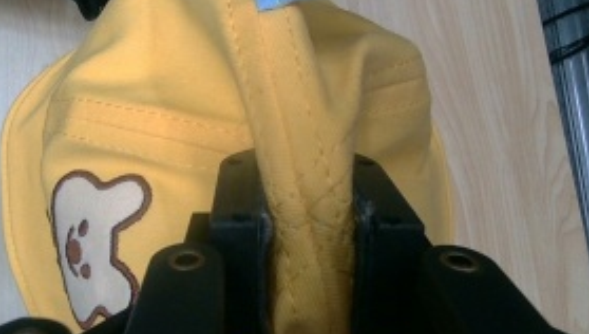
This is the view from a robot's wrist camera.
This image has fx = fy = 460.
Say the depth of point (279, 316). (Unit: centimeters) Roughly 9 cm
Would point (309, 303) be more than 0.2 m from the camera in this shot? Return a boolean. False
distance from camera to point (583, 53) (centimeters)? Roughly 128 cm
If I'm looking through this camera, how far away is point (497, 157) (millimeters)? Roughly 460 mm
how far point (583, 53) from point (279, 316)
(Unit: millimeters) Roughly 1452 mm
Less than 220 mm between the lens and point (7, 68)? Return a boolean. False
